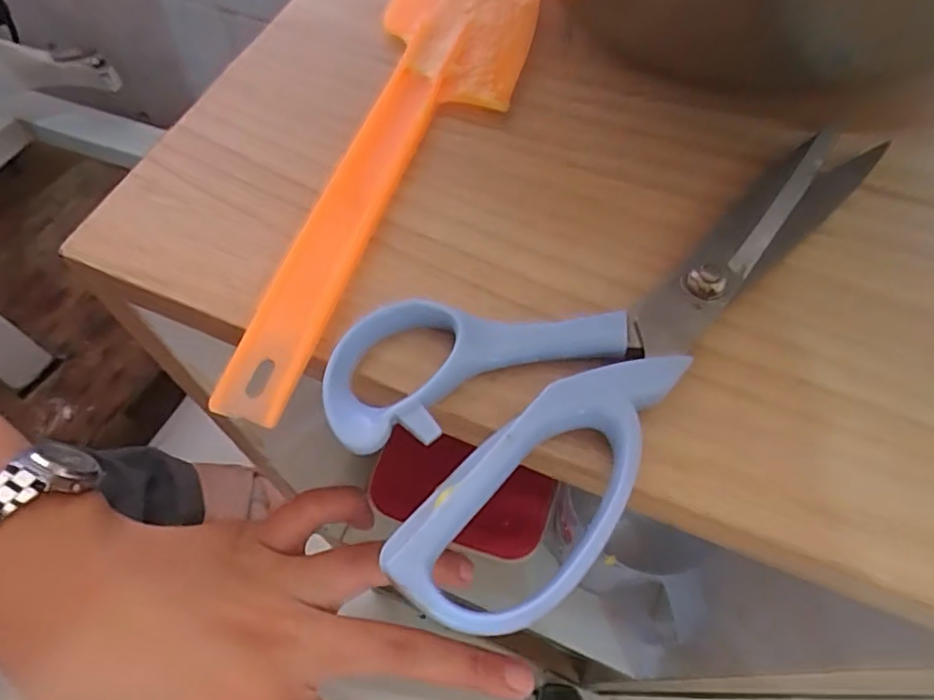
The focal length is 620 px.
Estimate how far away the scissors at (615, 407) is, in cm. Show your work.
Opposite edges: (828, 133), (472, 635)
Actual span across the line of sight ≈ 17.3 cm
Span in pixels = √((828 - 472)² + (635 - 133)²) = 615 px
Distance from the camera = focal length × actual span / span in pixels = 620 × 17.3 / 615 = 17.4 cm
